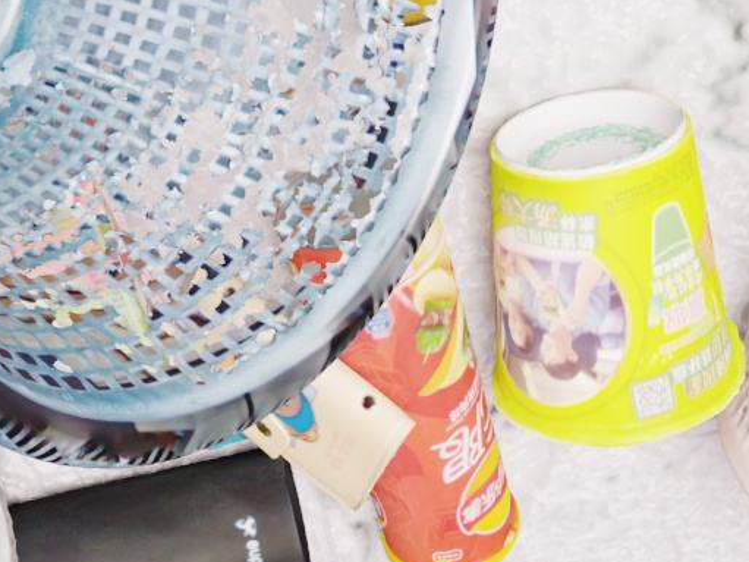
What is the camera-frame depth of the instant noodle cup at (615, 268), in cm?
57.3
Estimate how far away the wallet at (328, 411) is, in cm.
60.4
